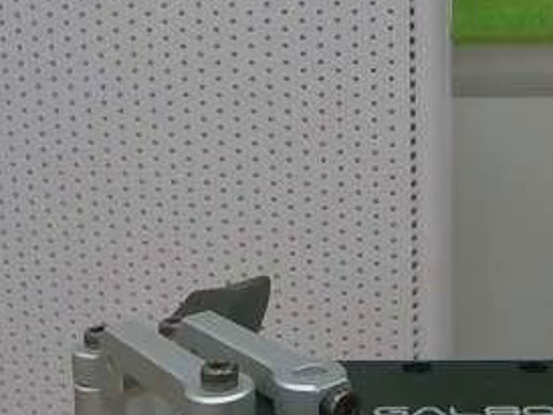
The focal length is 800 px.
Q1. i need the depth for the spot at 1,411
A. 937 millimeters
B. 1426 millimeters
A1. A. 937 millimeters

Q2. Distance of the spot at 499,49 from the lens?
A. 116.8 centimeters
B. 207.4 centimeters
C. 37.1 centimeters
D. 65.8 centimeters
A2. A. 116.8 centimeters

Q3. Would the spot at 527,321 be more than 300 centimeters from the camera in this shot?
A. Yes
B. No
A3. B. No

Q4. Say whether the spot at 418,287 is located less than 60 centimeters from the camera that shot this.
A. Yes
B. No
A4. B. No

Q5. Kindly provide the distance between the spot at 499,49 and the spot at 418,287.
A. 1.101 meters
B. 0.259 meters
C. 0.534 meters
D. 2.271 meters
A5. C. 0.534 meters

